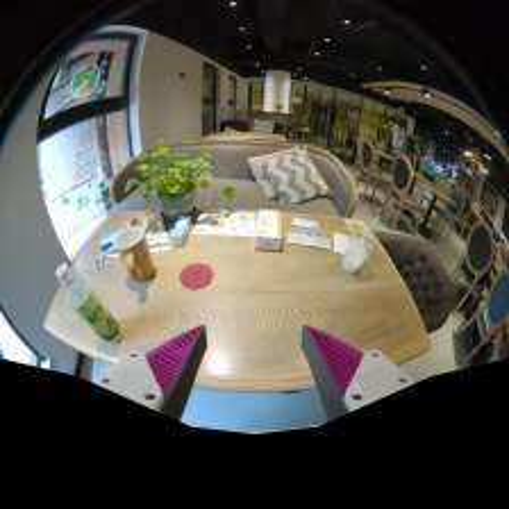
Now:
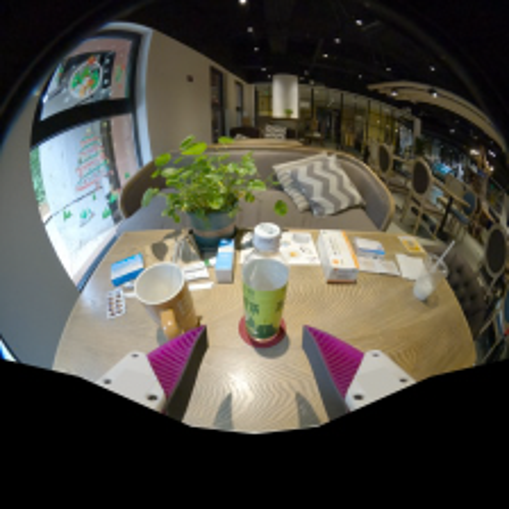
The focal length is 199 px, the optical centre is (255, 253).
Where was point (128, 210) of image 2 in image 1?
[118, 197]
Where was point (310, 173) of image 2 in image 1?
[279, 165]
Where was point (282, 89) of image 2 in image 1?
[275, 85]
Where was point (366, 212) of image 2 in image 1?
[333, 202]
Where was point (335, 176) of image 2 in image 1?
[303, 168]
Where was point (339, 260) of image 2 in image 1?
[265, 231]
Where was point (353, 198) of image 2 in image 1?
[319, 189]
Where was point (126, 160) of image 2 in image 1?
[118, 152]
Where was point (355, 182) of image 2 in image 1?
[324, 174]
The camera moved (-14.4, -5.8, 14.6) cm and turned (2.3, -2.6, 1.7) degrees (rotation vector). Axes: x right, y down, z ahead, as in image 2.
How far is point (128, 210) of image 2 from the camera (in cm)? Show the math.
In image 1: (118, 197)
Lens distortion: too large to triangulate
Estimated depth: about 110.3 cm
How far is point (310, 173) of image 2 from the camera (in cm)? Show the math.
In image 1: (279, 165)
Lens distortion: too large to triangulate
Estimated depth: about 118.7 cm
